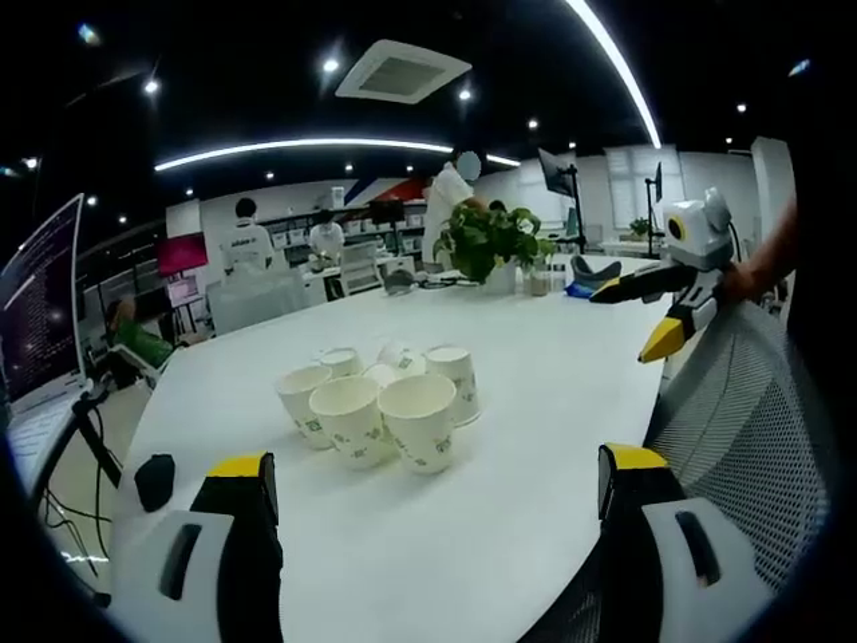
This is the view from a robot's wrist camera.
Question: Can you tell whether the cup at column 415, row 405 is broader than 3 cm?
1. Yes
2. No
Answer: 1

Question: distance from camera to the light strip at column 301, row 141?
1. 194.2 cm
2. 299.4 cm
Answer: 2

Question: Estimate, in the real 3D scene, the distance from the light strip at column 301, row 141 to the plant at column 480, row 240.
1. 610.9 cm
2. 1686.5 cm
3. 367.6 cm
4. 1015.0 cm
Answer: 3

